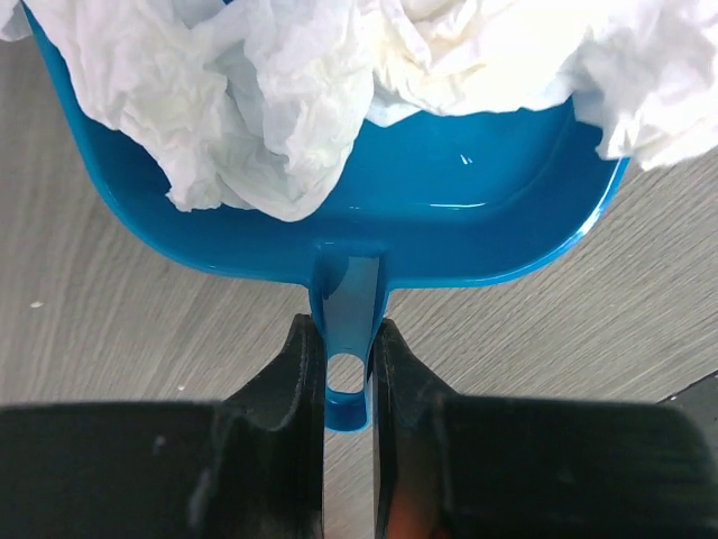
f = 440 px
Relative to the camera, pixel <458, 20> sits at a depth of 0.08 m.
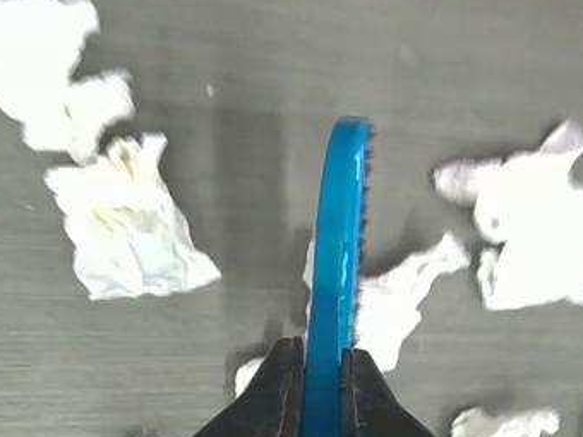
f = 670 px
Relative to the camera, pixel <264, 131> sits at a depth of 0.31 m.
